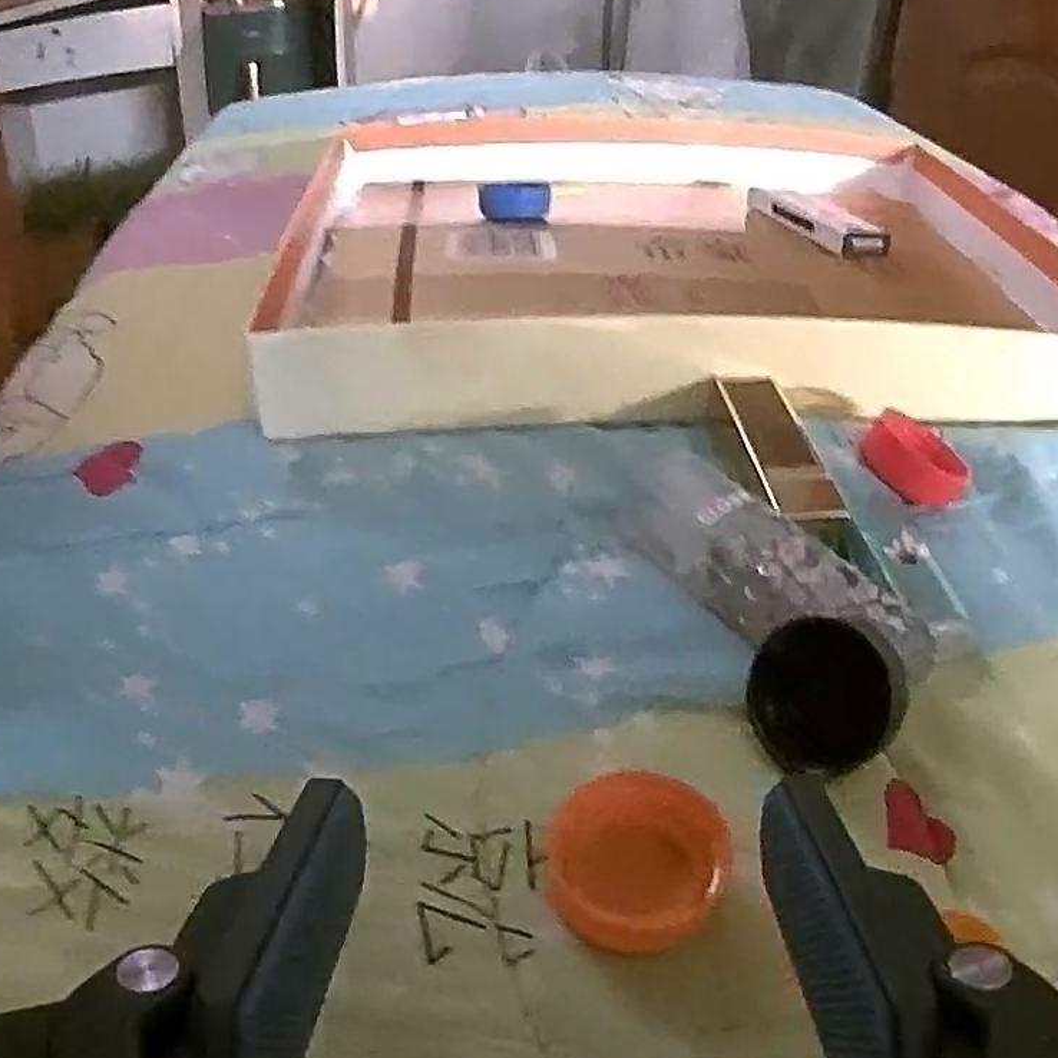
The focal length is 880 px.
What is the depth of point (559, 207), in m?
0.367
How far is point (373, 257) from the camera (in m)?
0.312
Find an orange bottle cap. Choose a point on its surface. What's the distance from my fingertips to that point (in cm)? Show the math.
Where the fingertips would meet: at (564, 797), depth ≈ 13.1 cm
Orange bottle cap: at (635, 850), depth ≈ 14.0 cm
Forward = object depth − fingertip depth = 14.0 − 13.1 = 0.9 cm
Right of the fingertips ≈ 1.2 cm
Down from the fingertips ≈ 1.2 cm
Distance = √(forward² + right² + down²) = √(0.9² + 1.2² + 1.2²) = 1.9 cm
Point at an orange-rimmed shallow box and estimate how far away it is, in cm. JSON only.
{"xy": [389, 339], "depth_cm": 21.9}
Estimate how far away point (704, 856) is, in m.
0.139
